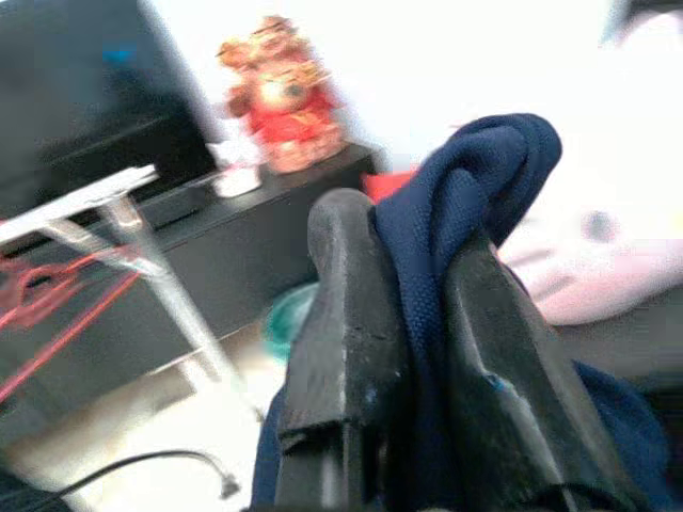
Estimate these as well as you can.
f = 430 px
Comparing the point at [570, 117] with the point at [263, 54], the object at greater depth is the point at [263, 54].
The point at [271, 81] appears at a camera distance of 1123mm.
Between the point at [472, 206] and the point at [258, 50], the more distant from the lens is the point at [258, 50].
From where the picture was taken, the point at [243, 157] is about 1287mm away.
The scene depth at the point at [534, 246] is 488mm.
